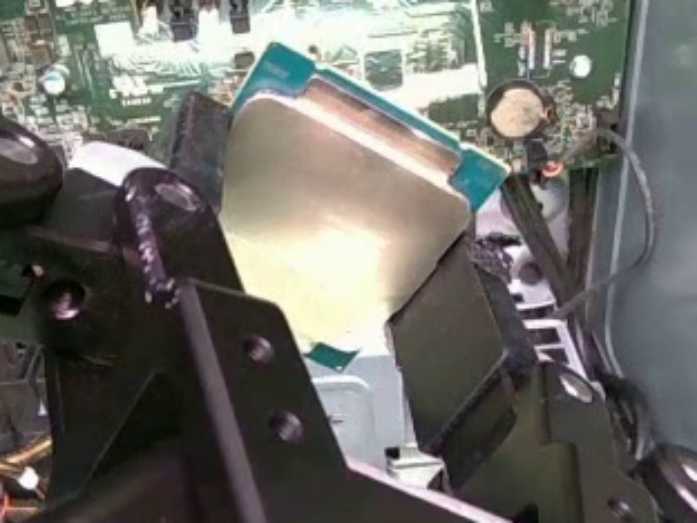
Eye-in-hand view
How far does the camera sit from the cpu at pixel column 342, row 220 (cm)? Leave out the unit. 14.5
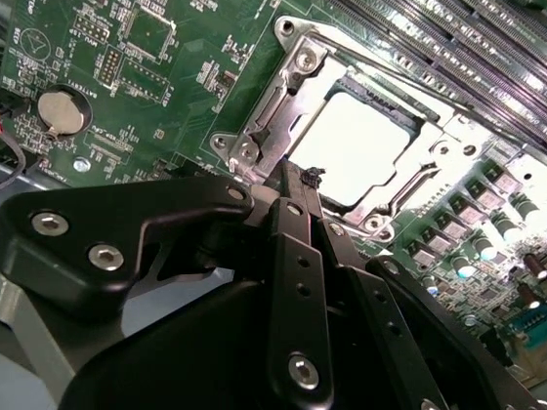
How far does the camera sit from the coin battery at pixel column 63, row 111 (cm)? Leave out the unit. 16.3
